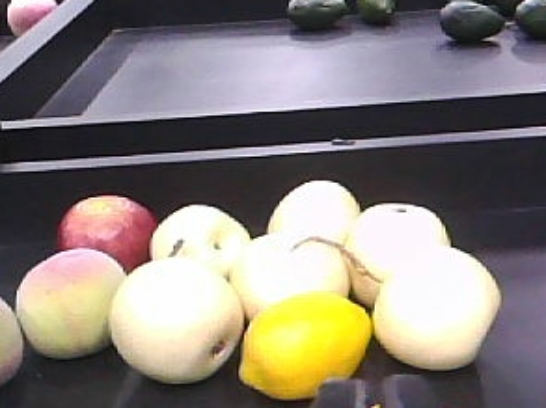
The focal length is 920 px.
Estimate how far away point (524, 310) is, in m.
0.681
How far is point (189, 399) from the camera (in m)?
0.610
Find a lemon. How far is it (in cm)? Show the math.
Position in the image: (306, 340)
Edges: (243, 346), (366, 346)
Size in pixels = 366 - 243 = 123 px
Actual size ≈ 7.9 cm
Distance from the camera = focal length × actual size / size in pixels = 920 × 7.9 / 123 = 59.1 cm
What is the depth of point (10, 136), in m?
0.910
